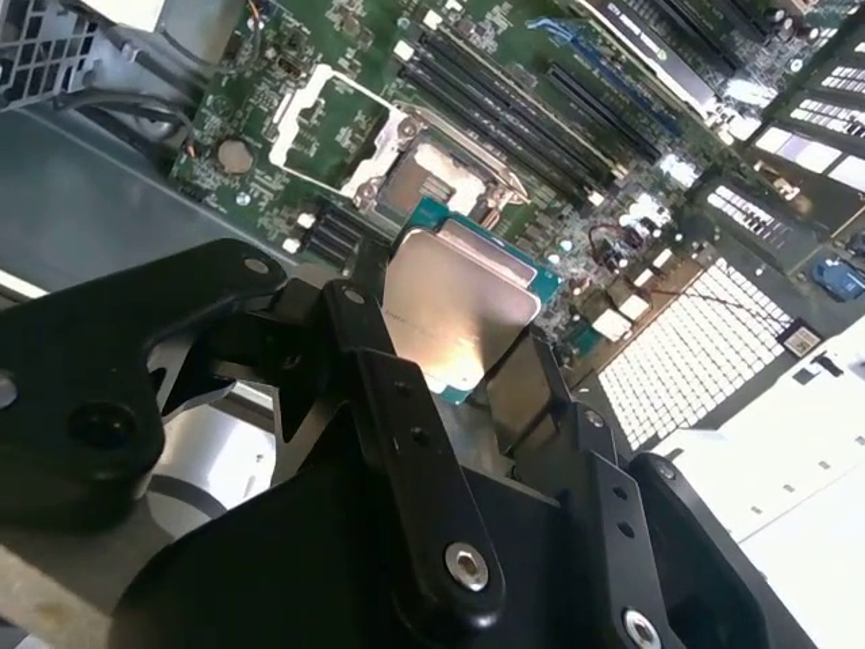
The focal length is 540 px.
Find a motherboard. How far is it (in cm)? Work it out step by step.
Location: (562, 125)
Endpoints: (175, 168), (752, 168)
Apparent span = 752 - 175 = 577 px
True span ~ 33.5 cm
Depth = focal length * true span / apparent span = 540 * 33.5 / 577 = 31.4 cm
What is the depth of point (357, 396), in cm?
8.4
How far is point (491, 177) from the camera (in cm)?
33.8
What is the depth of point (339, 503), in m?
0.07
